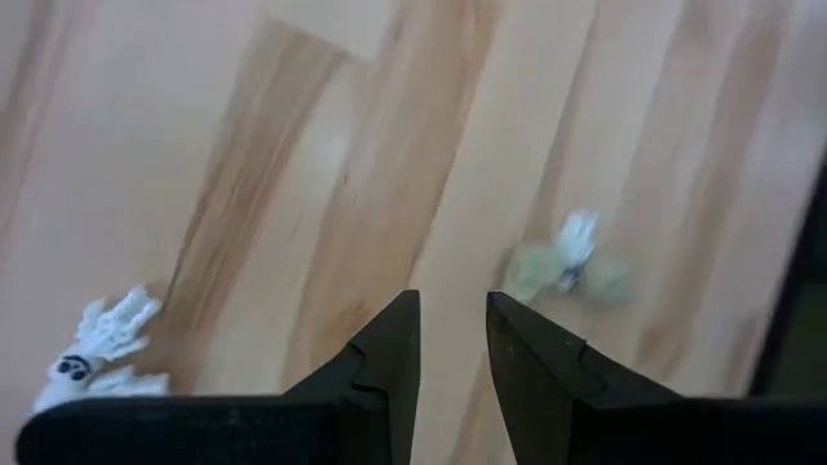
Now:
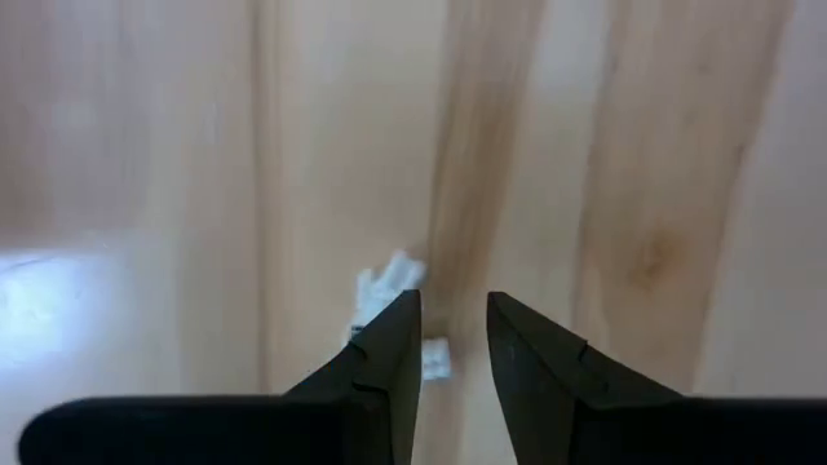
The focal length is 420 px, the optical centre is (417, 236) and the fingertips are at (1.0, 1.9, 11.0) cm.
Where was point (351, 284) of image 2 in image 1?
[77, 313]
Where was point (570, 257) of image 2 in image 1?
[292, 313]
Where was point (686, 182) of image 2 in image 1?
[380, 272]
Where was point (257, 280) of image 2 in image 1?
out of view
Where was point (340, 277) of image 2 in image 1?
[65, 305]
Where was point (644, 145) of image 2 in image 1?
[356, 242]
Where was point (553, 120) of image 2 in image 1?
[295, 210]
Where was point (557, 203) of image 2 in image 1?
[288, 270]
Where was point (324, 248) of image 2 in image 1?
[53, 274]
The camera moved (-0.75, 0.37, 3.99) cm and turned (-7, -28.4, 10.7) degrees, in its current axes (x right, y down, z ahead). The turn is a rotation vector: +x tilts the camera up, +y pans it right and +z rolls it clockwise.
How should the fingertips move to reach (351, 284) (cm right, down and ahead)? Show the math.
Same point in image 1: (77, 313)
Lens distortion: small
Corrected for the turn = (77, 313) rotated by (7, 28.4, -10.7) degrees = (351, 281)
Parallax in y = 281 - 284 = -3 px, too small to triangulate
Estimated depth: about 13.5 cm
Right of the camera = (x - centre x) * depth / focal length = (351 - 417) * 13.5 / 420 = -2.1 cm
Down from the camera = (y - centre y) * depth / focal length = (284 - 236) * 13.5 / 420 = 1.5 cm
Offset = (right, down, depth) - fingertips = (-2.1, 1.5, 13.5) - (1.0, 1.9, 11.0) = (-3.1, -0.4, 2.5) cm
Between the fingers? no
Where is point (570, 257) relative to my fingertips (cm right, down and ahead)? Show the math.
Same point in image 1: (292, 313)
Lens distortion: small
Corrected for the turn = (292, 313) rotated by (7, 28.4, -10.7) degrees = (516, 261)
Parallax in x = 516 - 570 = -54 px
Pixels from centre = 516 - 417 = 99 px
Depth = (focal length * move right - pixels from centre * move ahead) / parallax = (420 * (-0.75) - 99 * 3.99) / (-54) = (-315 - 395.01) / (-54) = -710.01 / (-54) = 13.1 cm
Right of the camera = (x - centre x) * depth / focal length = (570 - 417) * 13.1 / 420 = 4.8 cm
Down from the camera = (y - centre y) * depth / focal length = (257 - 236) * 13.1 / 420 = 0.7 cm
Offset = (right, down, depth) - fingertips = (4.8, 0.7, 13.1) - (1.0, 1.9, 11.0) = (3.8, -1.2, 2.1) cm
Between the fingers? no
